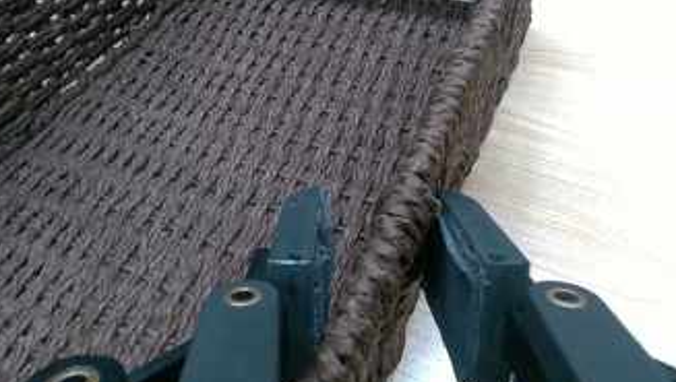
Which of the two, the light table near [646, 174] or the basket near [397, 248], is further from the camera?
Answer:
the light table
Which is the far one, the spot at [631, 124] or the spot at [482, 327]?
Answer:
the spot at [631, 124]
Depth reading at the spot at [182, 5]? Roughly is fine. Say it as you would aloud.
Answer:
three hundred eighteen millimetres
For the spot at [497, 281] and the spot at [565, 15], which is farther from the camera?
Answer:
the spot at [565, 15]
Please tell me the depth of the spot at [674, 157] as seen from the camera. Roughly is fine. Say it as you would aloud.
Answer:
two hundred twenty-one millimetres
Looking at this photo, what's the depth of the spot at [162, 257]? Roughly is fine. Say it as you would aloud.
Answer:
two hundred four millimetres
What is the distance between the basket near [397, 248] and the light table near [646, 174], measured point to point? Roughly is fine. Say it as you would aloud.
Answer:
one hundred ninety-three millimetres
